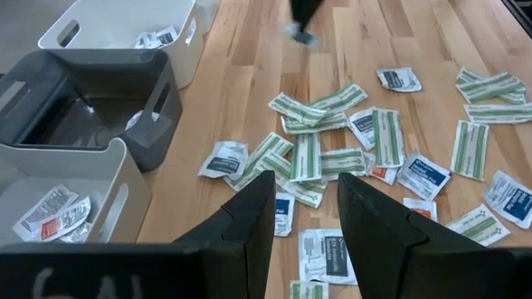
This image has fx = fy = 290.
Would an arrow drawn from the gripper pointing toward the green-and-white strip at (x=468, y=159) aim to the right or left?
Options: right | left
right
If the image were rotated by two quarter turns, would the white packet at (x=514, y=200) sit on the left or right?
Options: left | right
left
